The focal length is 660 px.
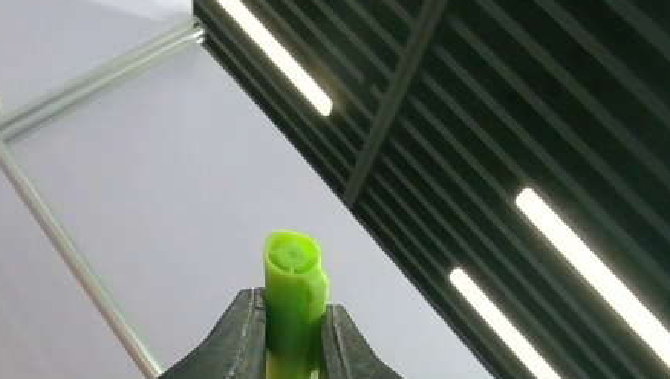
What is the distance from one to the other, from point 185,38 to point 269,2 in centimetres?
230.4

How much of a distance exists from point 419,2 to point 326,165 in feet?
4.16

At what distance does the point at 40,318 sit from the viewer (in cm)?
85.7

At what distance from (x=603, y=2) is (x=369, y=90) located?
3.846 ft

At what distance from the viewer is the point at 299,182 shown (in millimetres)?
1037

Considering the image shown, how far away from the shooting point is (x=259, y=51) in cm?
353.1

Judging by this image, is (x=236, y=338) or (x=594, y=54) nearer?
(x=236, y=338)

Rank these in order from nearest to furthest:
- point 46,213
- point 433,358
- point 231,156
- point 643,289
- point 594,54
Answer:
point 46,213 < point 433,358 < point 231,156 < point 594,54 < point 643,289

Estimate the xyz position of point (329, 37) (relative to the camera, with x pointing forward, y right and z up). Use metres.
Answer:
(3.069, -0.029, 0.690)

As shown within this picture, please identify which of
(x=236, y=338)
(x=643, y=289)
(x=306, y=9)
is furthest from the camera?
(x=306, y=9)

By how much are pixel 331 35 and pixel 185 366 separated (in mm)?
3059

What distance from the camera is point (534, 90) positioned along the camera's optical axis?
7.841 ft

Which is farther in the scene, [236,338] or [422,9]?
[422,9]

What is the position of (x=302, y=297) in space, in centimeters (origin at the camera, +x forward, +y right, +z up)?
(13.2, -0.7, -2.2)

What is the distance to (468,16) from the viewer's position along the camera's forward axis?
2.47 m

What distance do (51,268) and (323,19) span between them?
236.4cm

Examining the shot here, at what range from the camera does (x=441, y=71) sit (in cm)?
272.7

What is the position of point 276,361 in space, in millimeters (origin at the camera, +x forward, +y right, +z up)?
(142, -13, -38)

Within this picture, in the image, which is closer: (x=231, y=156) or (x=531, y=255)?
(x=231, y=156)

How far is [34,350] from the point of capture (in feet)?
2.74

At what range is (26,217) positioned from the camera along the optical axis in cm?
91.4

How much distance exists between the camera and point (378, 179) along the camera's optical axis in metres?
3.39

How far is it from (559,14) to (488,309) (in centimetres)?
155.9
